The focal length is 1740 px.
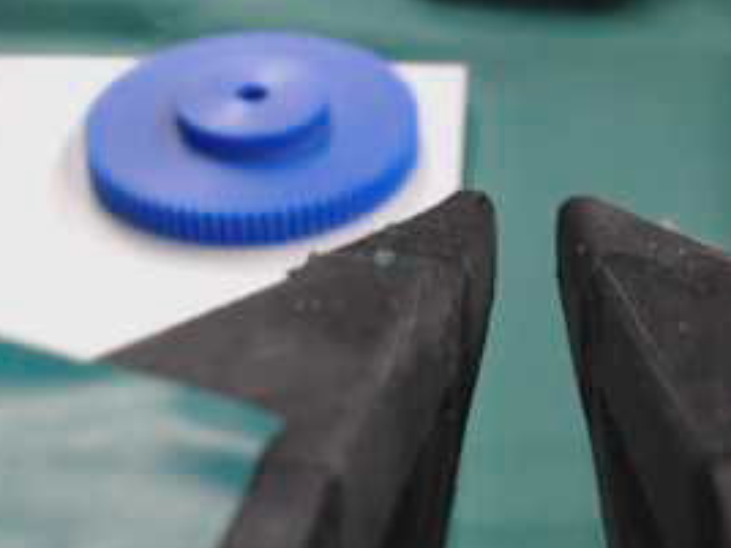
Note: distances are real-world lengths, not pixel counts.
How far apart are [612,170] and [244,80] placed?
13.5 cm

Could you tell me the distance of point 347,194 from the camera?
582 mm

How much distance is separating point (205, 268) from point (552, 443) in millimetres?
136

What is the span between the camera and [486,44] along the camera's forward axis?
688 millimetres

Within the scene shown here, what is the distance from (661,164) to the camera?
618 millimetres

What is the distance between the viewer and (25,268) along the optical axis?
57.2cm

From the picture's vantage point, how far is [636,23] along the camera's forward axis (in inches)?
27.67

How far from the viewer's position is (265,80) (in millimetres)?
617

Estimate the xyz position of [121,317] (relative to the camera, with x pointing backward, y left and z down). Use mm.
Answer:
(-551, 76, 13)

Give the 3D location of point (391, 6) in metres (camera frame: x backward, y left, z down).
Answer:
(-0.711, -0.010, -0.110)

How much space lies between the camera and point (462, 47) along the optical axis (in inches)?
27.11

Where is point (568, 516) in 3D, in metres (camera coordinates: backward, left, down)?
(-0.478, -0.056, 0.066)

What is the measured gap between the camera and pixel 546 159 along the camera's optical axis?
24.49 inches

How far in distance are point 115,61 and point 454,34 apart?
135mm

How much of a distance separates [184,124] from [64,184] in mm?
49

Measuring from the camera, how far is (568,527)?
0.47 metres
